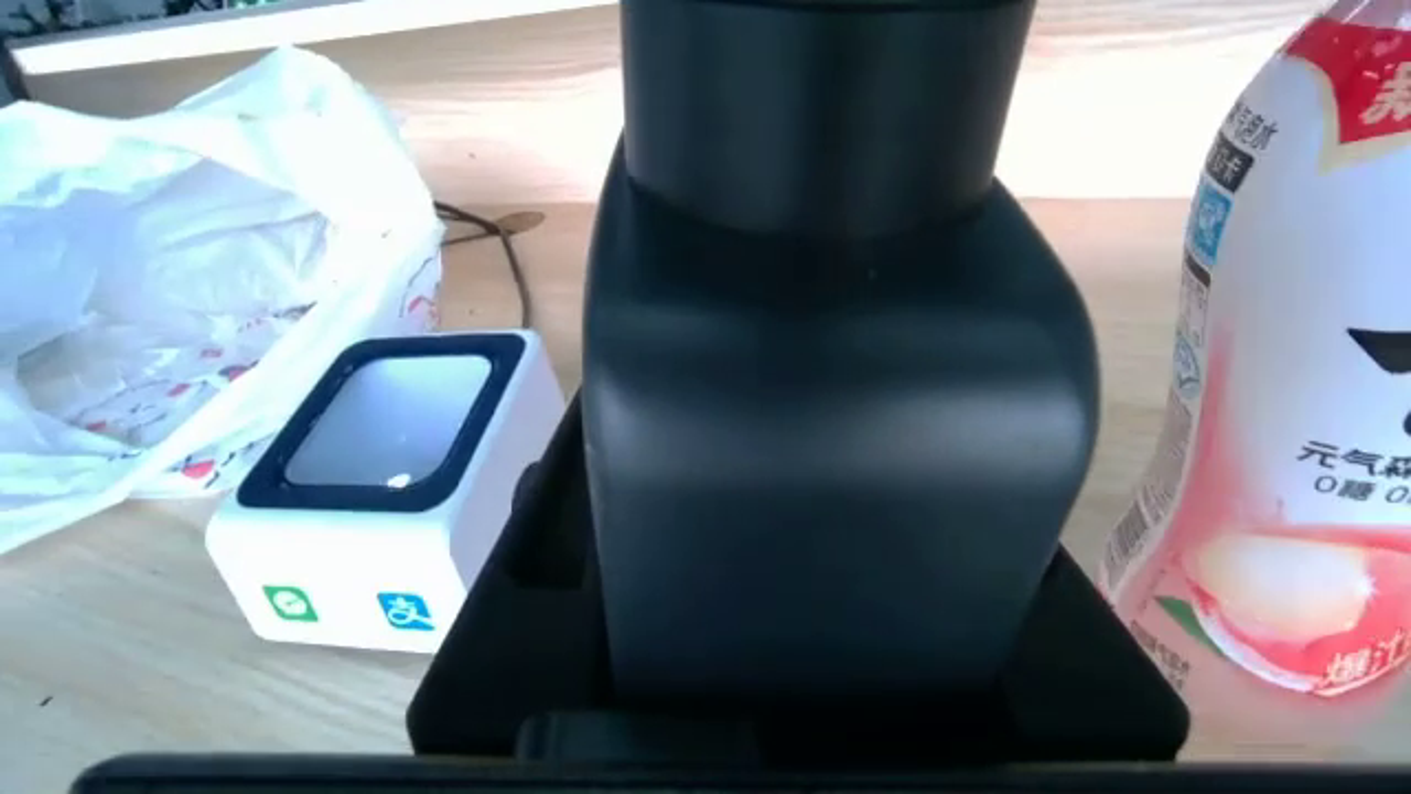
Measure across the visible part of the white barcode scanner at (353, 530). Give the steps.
Real size ≈ 13.5 cm
Edges: (293, 641), (461, 333)
Size in pixels = √((461 − 293)² + (641 − 333)²) = 351 px
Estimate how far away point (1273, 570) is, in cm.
16.3
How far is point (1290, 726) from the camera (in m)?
0.180
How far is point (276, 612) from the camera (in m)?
0.269
